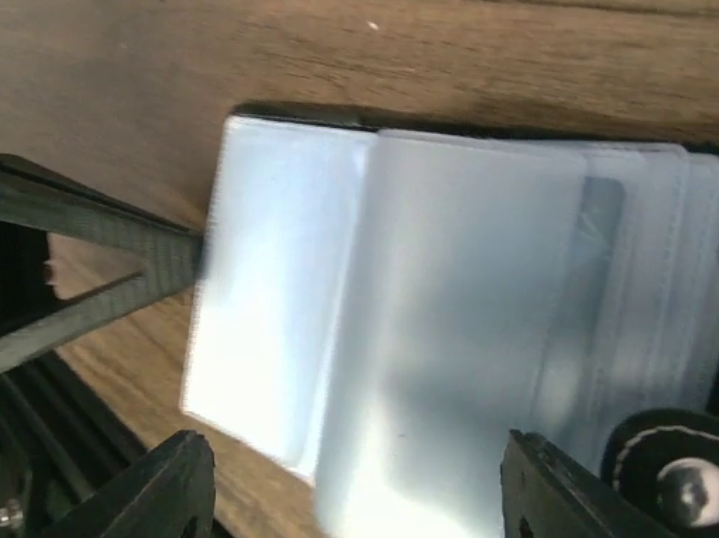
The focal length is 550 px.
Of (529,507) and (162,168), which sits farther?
(162,168)

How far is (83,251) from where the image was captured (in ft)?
0.835

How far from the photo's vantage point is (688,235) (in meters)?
0.094

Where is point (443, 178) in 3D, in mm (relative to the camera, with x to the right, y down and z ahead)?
(18, -19, 116)

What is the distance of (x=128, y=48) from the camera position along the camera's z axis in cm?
22.8

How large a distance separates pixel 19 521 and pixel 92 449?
7.1cm

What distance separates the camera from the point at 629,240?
0.318 ft

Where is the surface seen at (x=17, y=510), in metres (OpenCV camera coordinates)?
(-0.179, 0.126, 0.282)

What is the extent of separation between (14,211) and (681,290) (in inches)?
6.25

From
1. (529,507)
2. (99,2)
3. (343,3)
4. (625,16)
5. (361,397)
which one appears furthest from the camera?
(99,2)

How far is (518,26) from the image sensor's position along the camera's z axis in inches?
4.84

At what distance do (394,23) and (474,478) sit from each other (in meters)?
0.112

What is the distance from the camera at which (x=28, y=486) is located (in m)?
0.274

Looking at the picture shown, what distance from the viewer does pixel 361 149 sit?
0.140 meters

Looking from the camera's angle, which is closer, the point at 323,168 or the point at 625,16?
the point at 625,16

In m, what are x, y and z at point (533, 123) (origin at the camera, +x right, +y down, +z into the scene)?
(0.038, -0.032, 0.121)

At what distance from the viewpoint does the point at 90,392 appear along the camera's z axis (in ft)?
0.841

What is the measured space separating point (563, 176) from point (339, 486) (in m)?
0.087

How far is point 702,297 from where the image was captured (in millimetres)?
94

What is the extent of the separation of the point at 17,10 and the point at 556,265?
339 millimetres

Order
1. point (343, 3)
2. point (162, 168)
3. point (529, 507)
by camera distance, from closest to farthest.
point (529, 507) → point (343, 3) → point (162, 168)

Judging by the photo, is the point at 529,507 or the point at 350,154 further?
the point at 350,154

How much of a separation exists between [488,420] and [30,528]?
0.278 meters
